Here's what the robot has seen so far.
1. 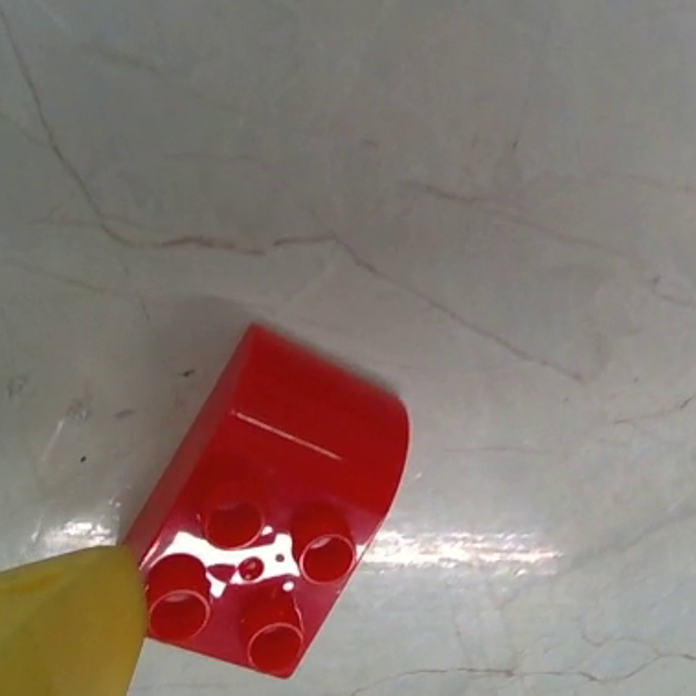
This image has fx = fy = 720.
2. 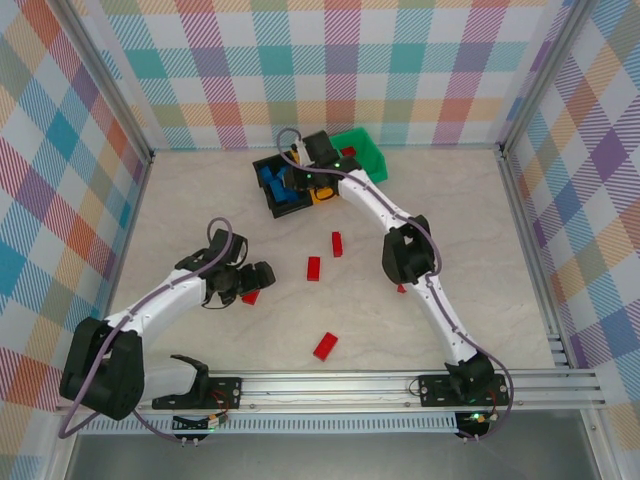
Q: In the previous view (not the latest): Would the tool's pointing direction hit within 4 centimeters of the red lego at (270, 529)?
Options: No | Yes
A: Yes
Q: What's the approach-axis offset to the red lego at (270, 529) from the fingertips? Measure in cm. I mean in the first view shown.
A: 1.7 centimeters.
